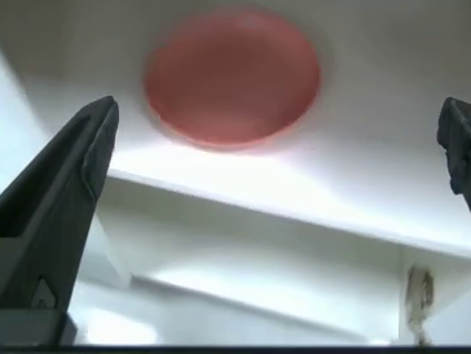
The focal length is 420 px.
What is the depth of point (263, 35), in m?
0.438
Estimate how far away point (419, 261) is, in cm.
47.6
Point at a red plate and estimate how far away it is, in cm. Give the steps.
Pixel: (232, 78)
Opposite edges: (146, 98), (317, 60)
Size in pixels = √((317 − 146)² + (98 − 60)²) = 175 px
Real size ≈ 16.9 cm
Depth = focal length × real size / size in pixels = 420 × 16.9 / 175 = 40.6 cm
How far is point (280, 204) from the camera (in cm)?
32.9
